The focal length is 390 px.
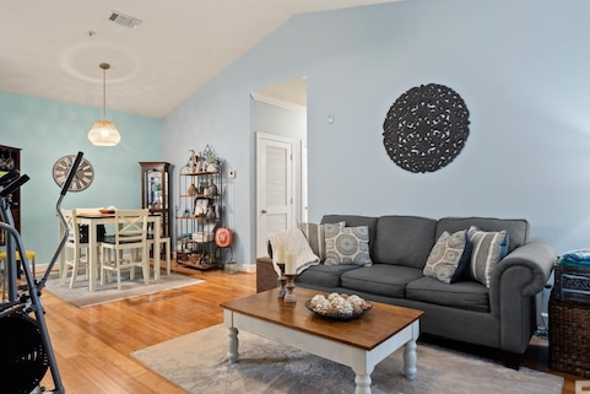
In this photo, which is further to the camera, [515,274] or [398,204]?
[398,204]

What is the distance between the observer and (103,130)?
5.01 meters

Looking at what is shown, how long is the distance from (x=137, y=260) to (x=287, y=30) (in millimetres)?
3831

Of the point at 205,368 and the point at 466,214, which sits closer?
the point at 205,368

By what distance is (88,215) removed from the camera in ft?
15.4

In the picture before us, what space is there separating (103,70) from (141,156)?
1.99 meters

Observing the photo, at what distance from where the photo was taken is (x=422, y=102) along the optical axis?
12.4ft

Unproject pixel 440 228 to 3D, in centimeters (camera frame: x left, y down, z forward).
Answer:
(-131, 28, 340)

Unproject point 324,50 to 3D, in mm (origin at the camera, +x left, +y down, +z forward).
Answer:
(-357, -1743, 4605)

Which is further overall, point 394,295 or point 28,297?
point 394,295

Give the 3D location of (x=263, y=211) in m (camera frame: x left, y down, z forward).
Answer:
(0.46, 0.22, 5.69)

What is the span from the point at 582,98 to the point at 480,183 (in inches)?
39.2

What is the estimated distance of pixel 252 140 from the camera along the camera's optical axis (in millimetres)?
5521

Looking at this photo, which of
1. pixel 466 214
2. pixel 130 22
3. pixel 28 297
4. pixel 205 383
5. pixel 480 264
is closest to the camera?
pixel 28 297

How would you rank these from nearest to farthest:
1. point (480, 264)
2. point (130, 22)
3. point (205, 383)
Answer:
point (205, 383)
point (480, 264)
point (130, 22)

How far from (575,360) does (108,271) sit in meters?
5.23

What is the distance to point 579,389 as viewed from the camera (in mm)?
2160

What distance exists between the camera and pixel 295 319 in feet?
7.30

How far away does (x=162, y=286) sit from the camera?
15.5ft

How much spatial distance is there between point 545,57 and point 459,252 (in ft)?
5.94

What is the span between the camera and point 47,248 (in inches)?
231

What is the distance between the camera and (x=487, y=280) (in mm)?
2635

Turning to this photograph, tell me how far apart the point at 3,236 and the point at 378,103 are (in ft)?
15.2
